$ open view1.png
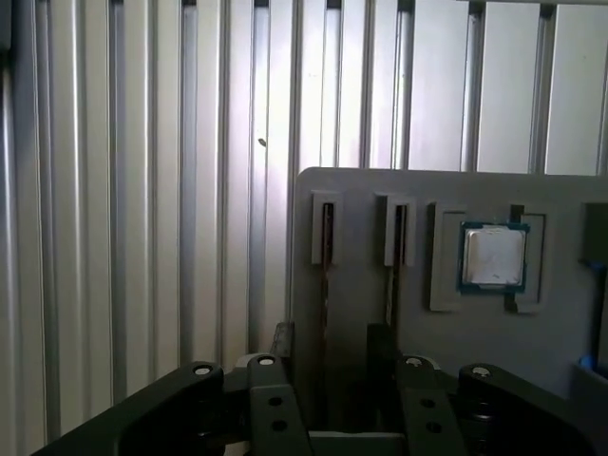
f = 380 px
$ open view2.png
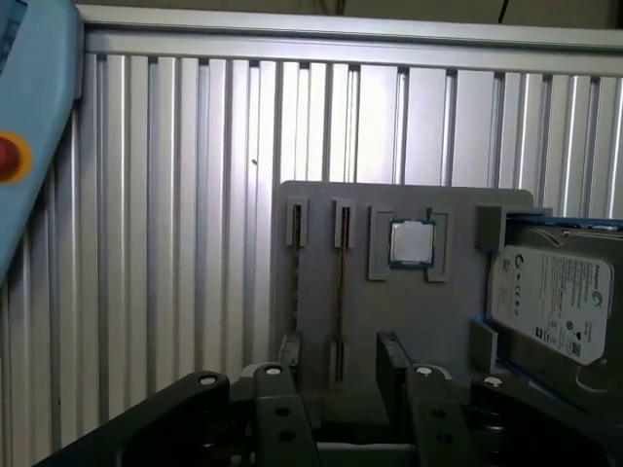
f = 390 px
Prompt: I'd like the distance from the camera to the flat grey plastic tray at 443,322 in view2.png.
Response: approx. 313mm

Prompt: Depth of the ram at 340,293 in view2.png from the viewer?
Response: approx. 308mm

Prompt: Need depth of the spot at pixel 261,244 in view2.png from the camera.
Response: approx. 313mm

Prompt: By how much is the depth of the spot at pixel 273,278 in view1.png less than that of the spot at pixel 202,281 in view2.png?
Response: 99mm

